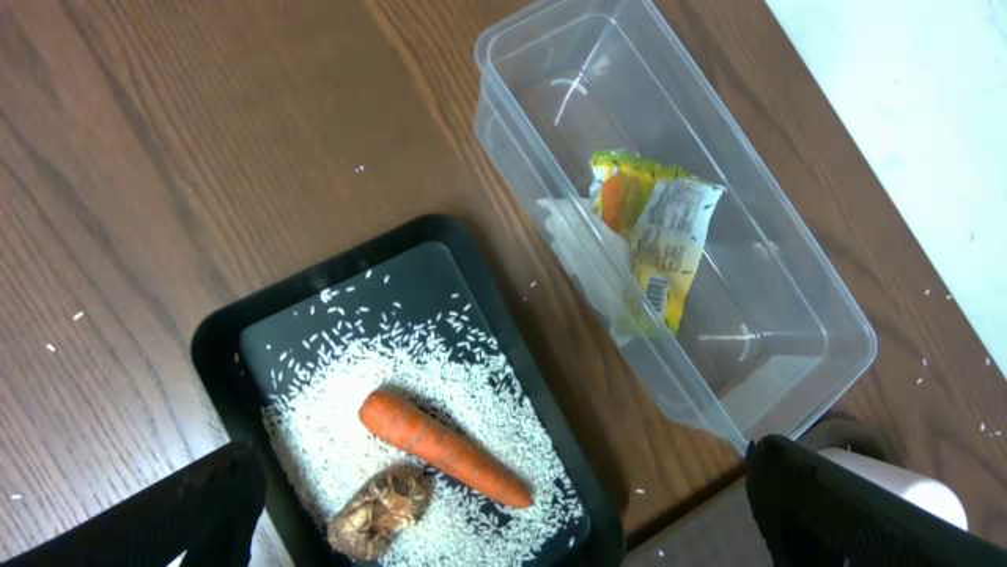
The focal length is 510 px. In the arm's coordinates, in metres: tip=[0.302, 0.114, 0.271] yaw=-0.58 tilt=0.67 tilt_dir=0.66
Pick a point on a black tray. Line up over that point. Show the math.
Black tray: pixel (425, 292)
Where the gripper would land: (408, 396)
Gap right in the image ≈ 0.009 m
Gap up in the image ≈ 0.075 m
Image right, in the arm's axes = (cos(yaw), sin(yaw)) = (cos(-0.58), sin(-0.58)) = (0.836, -0.548)
Image up, in the arm's axes = (-sin(yaw), cos(yaw)) = (0.548, 0.836)
Move = gap right · image right + gap up · image up = 0.009 · (0.836, -0.548) + 0.075 · (0.548, 0.836) = (0.049, 0.058) m
New position = tip + move = (0.302, 0.114) + (0.049, 0.058) = (0.351, 0.172) m
Distance to move = √(0.049² + 0.058²) = 0.076 m
Already lined up (within 0.02 m)? 0.076 ≥ 0.02, so no
